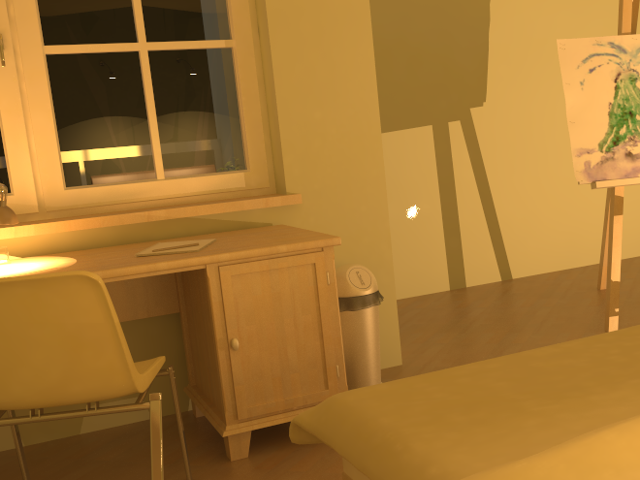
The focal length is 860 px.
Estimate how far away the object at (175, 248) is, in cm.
306.6
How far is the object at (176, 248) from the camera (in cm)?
299.5
